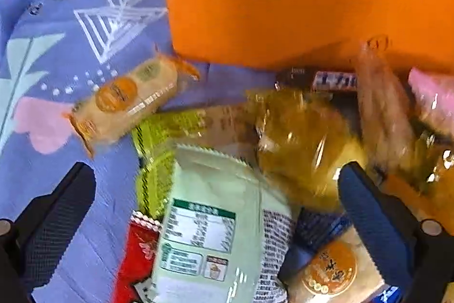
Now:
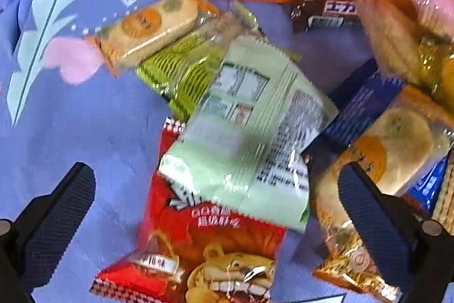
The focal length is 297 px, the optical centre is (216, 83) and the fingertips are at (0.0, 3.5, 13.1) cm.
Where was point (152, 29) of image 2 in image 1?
[127, 101]
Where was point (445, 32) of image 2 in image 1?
[450, 133]
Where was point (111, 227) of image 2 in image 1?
out of view
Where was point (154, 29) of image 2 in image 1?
[129, 101]
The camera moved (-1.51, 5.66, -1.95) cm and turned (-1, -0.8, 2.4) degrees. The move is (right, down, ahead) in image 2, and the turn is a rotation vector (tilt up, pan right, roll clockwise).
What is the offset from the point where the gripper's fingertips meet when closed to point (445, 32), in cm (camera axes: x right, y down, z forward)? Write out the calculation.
Match in image 1: (450, 133)
Lens distortion: too large to triangulate
Estimated depth ≈ 15.6 cm
Right of the camera ≈ 15.7 cm
Down from the camera ≈ -3.5 cm
Offset = (right, down, depth) - fingertips = (15.7, -3.5, 15.6) - (0.0, 3.5, 13.1) = (15.7, -7.0, 2.5) cm
Between the fingers? no
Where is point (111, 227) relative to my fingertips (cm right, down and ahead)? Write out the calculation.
Match in image 1: out of view, so can't triangulate
Estimated depth ≈ 16.0 cm
Right of the camera ≈ -6.5 cm
Down from the camera ≈ 8.9 cm
Offset = (right, down, depth) - fingertips = (-6.5, 8.9, 16.0) - (0.0, 3.5, 13.1) = (-6.5, 5.4, 2.9) cm
Between the fingers? no
